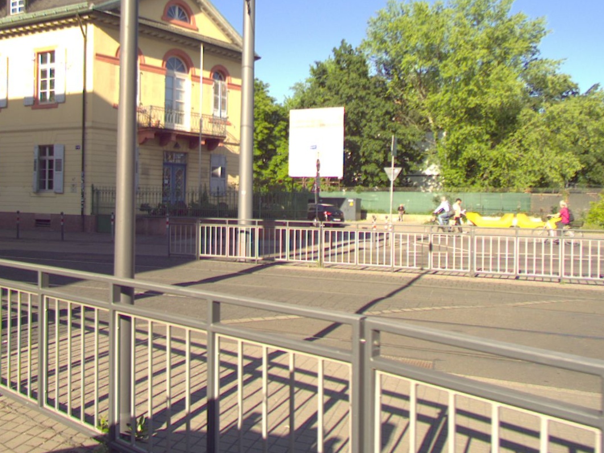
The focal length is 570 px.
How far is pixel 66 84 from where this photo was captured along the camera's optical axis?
74.2ft

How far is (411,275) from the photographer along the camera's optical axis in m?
12.0

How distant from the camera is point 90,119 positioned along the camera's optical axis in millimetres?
22225

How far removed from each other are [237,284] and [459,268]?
6.08 m

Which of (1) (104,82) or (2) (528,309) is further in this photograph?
(1) (104,82)

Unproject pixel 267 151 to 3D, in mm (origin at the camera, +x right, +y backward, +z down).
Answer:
(-4621, -74360, -9573)

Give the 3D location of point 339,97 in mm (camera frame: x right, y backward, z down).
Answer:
(3476, -56424, -12322)

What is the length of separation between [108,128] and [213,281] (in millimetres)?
14816

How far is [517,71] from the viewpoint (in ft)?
198

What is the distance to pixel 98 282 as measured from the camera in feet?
31.4

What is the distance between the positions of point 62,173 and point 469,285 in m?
17.9

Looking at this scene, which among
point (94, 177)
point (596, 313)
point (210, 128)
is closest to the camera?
point (596, 313)

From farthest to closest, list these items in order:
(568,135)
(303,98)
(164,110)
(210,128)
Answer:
(303,98), (568,135), (210,128), (164,110)

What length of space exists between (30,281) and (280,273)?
4.81 meters

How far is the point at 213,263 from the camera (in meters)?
13.1

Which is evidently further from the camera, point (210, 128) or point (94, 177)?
point (210, 128)

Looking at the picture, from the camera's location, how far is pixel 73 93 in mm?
22453

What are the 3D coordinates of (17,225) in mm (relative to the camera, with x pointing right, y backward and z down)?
(-12682, -23778, 12)

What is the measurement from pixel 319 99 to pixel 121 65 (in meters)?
62.1

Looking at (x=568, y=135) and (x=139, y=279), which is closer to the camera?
(x=139, y=279)

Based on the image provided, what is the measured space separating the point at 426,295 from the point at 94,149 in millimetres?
16976

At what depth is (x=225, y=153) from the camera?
1128 inches

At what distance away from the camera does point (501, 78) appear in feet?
168
